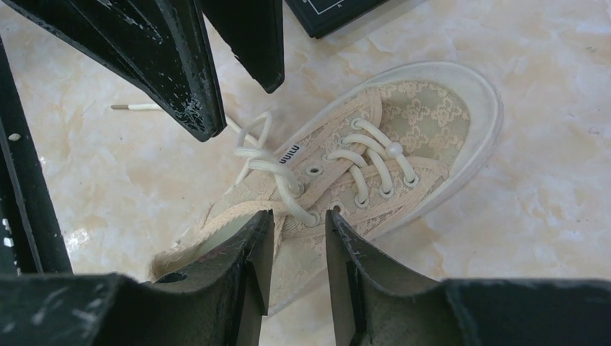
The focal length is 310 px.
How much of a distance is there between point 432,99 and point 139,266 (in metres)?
0.247

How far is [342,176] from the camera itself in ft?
0.574

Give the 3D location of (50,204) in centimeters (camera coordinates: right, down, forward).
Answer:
(-22.4, 2.6, 27.0)

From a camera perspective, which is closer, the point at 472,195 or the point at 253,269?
the point at 253,269

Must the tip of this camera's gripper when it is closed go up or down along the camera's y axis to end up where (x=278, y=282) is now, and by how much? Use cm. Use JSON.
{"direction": "down", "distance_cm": 3.7}

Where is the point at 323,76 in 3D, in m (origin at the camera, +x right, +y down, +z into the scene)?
(0.015, -0.082, 0.259)

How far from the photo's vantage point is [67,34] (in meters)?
0.101

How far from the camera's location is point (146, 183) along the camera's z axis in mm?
260

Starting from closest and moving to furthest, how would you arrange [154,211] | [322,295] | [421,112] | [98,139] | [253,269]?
[253,269] → [421,112] → [322,295] → [154,211] → [98,139]

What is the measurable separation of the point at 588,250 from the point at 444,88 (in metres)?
0.146

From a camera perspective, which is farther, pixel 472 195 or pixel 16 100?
pixel 16 100

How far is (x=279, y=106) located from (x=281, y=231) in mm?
129

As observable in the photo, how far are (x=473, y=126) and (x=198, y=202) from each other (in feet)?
0.666

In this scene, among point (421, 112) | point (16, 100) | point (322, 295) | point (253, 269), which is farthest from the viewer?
point (16, 100)

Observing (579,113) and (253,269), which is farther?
(579,113)

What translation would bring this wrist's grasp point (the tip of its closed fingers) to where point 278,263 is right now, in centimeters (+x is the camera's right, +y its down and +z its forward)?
(-1.0, 2.6, 1.5)

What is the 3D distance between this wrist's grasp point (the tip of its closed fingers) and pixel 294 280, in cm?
4.0

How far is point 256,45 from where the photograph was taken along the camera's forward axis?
0.136 m

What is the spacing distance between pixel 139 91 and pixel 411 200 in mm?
252

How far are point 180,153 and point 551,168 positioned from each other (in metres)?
0.283

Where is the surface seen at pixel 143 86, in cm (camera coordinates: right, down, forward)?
(-5.8, -3.2, 11.2)

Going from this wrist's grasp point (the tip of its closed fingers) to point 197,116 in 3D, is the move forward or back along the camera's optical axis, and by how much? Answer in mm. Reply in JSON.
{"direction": "back", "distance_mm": 38}

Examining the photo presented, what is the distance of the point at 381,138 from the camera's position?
7.17 inches

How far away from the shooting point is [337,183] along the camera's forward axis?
0.172 m

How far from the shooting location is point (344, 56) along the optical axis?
0.260 m

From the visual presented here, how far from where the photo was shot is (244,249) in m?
0.095

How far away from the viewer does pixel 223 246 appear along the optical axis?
0.098m
